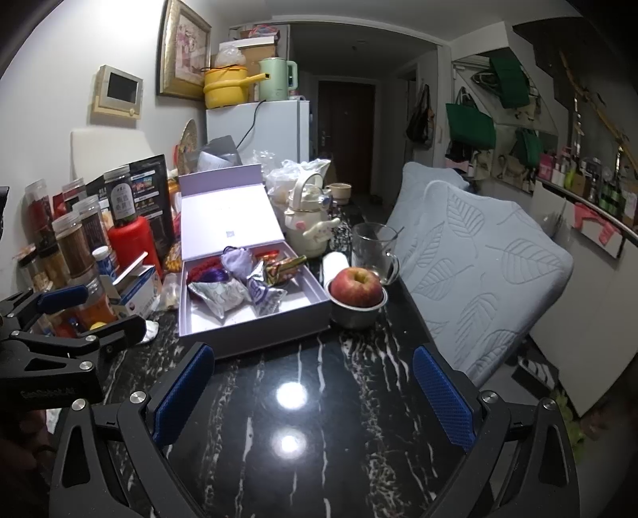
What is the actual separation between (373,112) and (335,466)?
413.9 cm

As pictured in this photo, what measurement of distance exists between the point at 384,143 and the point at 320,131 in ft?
3.287

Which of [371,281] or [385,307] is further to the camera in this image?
[385,307]

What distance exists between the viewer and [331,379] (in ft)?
0.986

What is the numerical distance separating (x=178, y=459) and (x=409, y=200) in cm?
106.7

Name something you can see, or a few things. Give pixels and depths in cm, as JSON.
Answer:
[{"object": "apple", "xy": [356, 286], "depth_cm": 34.2}, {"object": "box", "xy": [255, 331], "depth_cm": 32.4}]

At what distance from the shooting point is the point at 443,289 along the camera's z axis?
1.615ft

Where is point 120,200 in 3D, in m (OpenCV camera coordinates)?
(-0.369, -0.137, 0.349)

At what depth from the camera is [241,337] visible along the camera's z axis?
0.320 m

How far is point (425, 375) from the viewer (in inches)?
3.98

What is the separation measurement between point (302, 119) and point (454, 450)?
1243mm

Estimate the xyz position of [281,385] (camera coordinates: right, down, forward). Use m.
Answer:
(-0.042, 0.146, 0.291)

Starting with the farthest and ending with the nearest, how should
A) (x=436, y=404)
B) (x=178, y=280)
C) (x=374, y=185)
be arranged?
(x=374, y=185) > (x=178, y=280) > (x=436, y=404)

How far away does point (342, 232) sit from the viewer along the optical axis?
2.351 ft

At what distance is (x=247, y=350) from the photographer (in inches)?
13.18

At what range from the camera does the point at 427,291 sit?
536 mm

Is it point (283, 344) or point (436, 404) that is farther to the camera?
point (283, 344)

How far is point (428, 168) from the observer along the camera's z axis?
0.893 m
